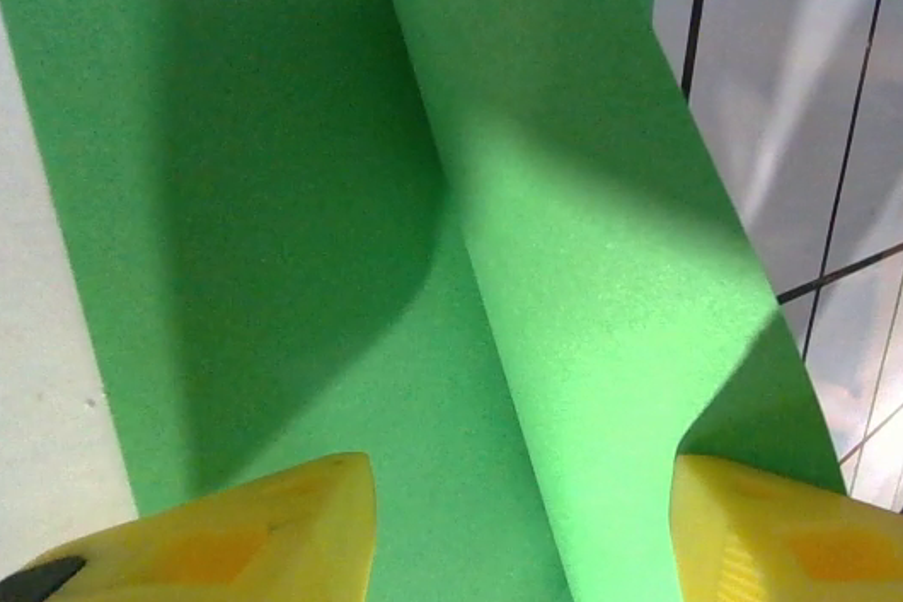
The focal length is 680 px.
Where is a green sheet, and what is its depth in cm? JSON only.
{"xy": [518, 314], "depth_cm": 8.5}
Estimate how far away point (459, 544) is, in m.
0.13
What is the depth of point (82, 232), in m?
0.07
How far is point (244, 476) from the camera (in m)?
0.09
